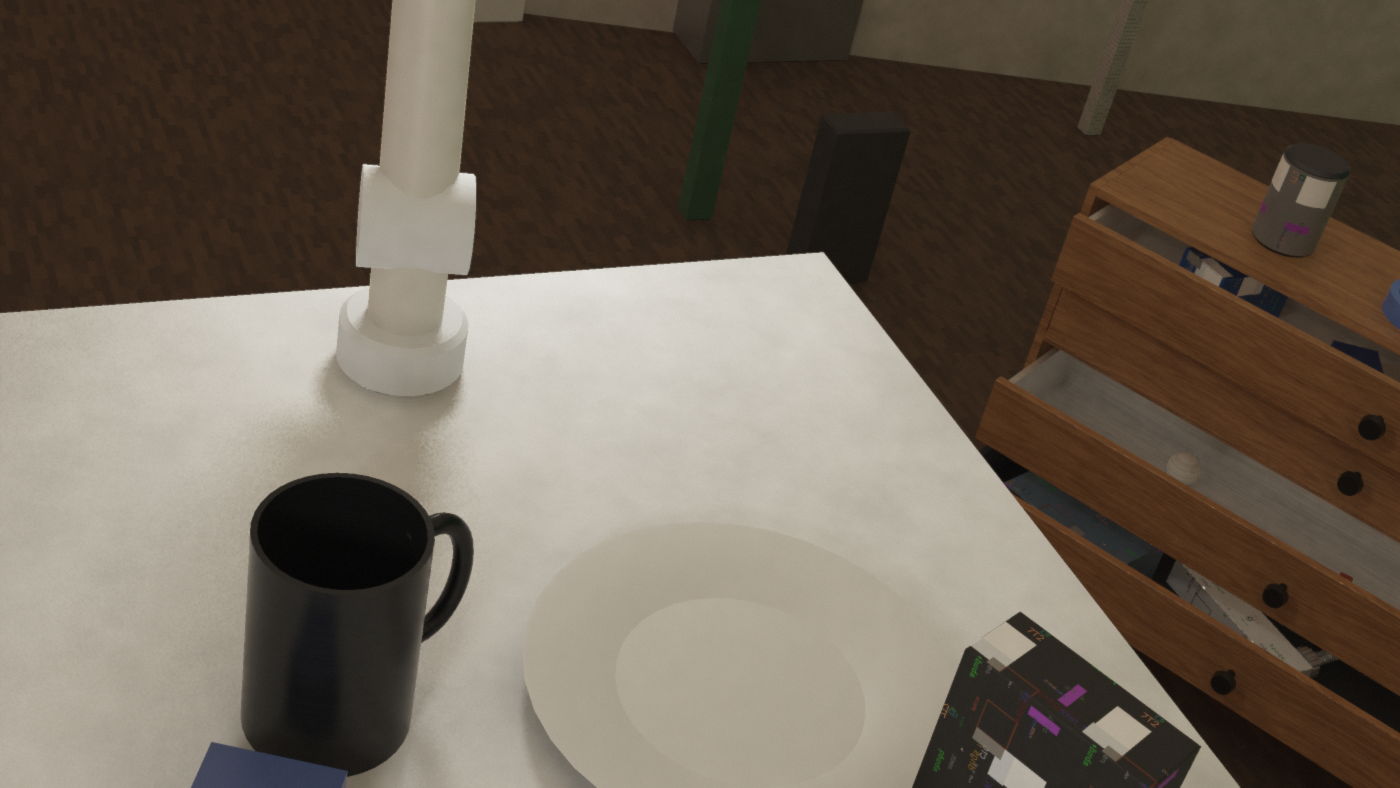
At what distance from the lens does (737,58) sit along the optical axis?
271.5cm

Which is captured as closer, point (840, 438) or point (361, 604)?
point (361, 604)

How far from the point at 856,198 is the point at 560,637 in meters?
1.886

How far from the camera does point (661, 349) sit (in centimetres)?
112.5

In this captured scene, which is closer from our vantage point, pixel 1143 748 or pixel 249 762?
pixel 1143 748

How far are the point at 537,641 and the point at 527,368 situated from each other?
0.243m

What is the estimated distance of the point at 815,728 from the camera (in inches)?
34.91

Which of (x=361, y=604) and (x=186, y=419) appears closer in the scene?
(x=361, y=604)

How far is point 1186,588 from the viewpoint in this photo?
2.156 meters

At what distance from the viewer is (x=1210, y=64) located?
3.571 m

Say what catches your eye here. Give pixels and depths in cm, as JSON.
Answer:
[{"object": "mug", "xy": [341, 643], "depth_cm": 76.1}]

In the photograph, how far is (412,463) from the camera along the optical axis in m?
0.995

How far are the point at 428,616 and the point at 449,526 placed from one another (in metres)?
0.062

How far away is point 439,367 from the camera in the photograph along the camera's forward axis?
1033 mm

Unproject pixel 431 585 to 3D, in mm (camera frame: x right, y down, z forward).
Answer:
(-137, 98, 922)

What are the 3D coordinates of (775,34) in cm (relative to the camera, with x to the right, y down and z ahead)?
(14.0, -66.5, 334.9)

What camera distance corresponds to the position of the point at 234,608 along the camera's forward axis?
2.900ft

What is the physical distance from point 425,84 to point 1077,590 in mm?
454
